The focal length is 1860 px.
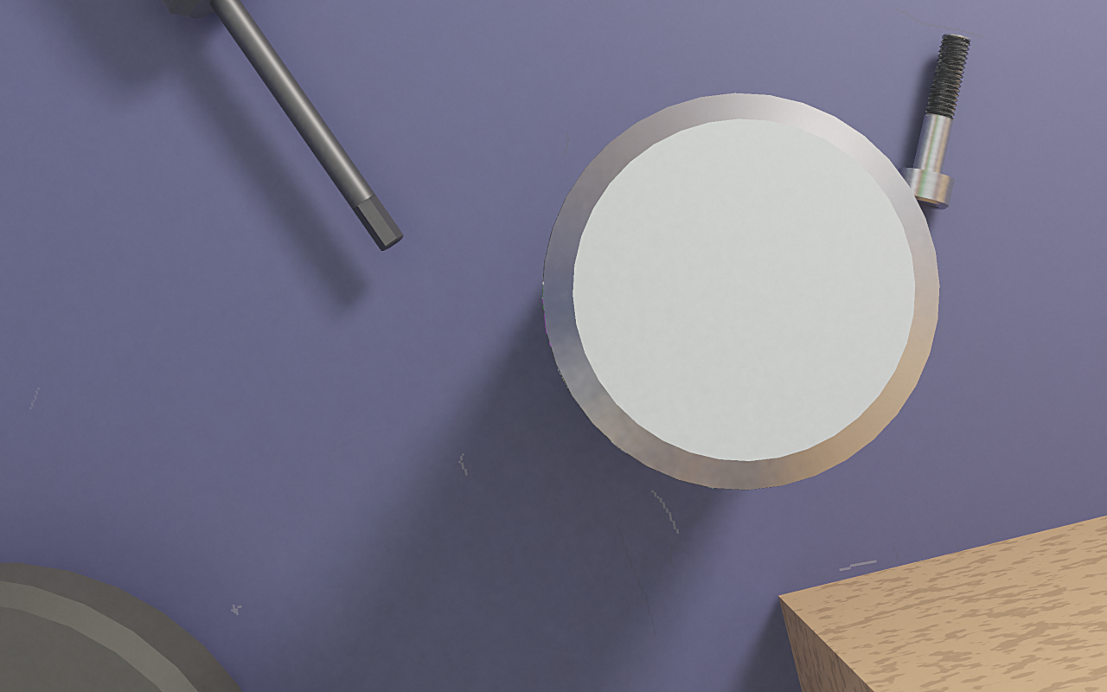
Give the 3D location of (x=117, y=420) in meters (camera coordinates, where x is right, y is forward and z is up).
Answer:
(-0.089, 0.378, -0.015)

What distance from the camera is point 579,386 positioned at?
0.246 metres

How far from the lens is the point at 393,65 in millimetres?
379

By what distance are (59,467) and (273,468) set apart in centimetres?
4.4

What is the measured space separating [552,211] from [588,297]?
0.136 metres

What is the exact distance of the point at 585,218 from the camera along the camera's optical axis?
24.5 cm

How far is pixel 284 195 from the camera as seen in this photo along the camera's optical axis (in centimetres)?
37.9

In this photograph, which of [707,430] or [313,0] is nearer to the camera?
[707,430]

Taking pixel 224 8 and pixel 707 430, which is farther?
pixel 224 8

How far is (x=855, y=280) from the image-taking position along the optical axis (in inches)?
9.60

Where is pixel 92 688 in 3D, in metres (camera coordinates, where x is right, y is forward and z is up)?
(-0.085, 0.342, -0.063)

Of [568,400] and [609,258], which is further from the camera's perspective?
[568,400]

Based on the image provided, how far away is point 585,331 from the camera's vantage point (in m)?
0.244

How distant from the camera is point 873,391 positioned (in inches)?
9.59

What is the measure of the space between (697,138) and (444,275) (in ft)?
0.462

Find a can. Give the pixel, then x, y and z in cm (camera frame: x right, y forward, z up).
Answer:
[740, 291], at (2.5, 24.4, 0.7)

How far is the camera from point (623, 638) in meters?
0.377

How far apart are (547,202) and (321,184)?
0.151 ft
